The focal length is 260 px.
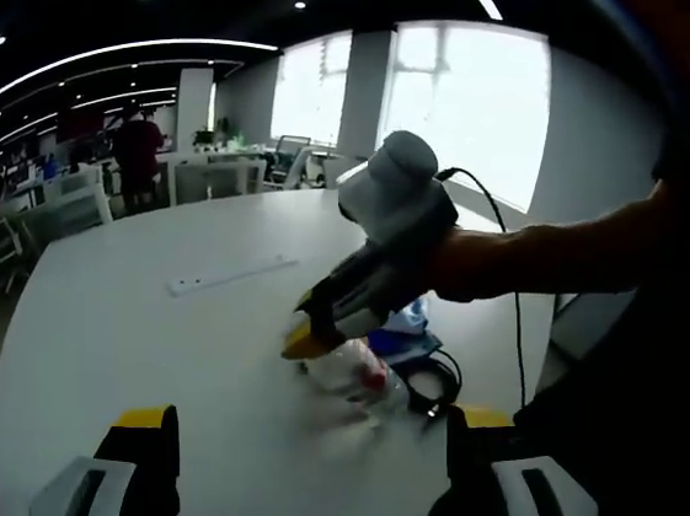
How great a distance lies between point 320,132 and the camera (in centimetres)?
356.9

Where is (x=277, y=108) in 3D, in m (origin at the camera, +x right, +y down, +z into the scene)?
(-1.182, -2.767, 4.101)

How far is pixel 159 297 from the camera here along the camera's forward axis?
1.304 feet

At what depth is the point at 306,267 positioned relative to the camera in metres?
0.541

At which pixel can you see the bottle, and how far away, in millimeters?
(357,374), 233 millimeters

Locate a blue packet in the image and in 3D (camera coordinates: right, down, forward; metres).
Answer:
(417, 322), at (0.114, 0.098, 0.386)

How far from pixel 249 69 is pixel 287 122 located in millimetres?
1899

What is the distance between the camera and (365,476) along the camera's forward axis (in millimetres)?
203

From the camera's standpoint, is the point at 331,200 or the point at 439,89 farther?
the point at 439,89

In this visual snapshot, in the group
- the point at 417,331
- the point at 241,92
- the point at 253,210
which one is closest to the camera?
the point at 417,331

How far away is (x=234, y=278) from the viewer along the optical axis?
1.570 ft

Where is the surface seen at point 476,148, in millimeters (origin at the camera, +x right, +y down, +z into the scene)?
(1250, -1068, 2095)

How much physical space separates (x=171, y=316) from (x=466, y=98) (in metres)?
2.755

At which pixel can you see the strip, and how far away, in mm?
(231,275), 486 mm

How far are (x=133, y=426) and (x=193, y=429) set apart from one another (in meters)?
0.233

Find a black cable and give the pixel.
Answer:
(437, 386)

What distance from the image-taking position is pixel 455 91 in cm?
204.0

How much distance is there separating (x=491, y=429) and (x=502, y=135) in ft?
8.321

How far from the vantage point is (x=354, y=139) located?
122.48 inches

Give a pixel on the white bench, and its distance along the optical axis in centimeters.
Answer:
(154, 343), 30.8 centimeters

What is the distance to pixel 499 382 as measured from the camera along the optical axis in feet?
1.143

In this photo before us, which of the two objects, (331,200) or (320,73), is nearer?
(331,200)
